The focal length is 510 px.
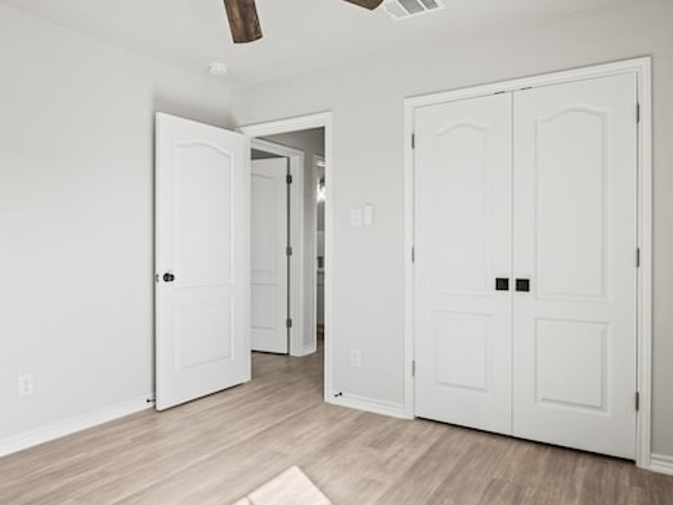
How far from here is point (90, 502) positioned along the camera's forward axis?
2.34 metres

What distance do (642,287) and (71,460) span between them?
10.7 ft

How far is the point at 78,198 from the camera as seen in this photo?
320 centimetres

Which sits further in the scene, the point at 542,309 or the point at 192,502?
the point at 542,309

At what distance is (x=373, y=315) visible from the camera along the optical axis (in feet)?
12.1

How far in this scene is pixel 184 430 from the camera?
324cm

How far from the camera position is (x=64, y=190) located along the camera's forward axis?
3.12 m

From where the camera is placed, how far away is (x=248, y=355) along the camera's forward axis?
4383 millimetres

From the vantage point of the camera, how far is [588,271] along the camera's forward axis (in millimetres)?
2937

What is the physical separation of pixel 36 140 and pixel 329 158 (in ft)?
6.40

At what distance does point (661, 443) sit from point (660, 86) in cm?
190

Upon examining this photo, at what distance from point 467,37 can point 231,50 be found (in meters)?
1.59

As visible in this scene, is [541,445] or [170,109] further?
[170,109]

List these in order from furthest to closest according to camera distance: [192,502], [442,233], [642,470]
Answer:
[442,233], [642,470], [192,502]

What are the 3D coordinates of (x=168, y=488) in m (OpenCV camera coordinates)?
(-0.83, 1.15, 2.49)

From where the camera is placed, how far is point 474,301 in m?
3.30

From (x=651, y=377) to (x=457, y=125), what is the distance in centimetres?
182

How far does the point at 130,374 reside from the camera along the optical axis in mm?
3560

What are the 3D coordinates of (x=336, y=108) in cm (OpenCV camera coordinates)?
(0, -109, 379)

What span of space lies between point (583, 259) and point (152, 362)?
2.98 m

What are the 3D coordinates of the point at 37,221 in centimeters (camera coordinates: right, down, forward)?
(-180, -19, 298)

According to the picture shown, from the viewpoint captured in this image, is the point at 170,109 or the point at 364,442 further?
the point at 170,109

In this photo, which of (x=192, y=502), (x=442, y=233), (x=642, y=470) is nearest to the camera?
(x=192, y=502)
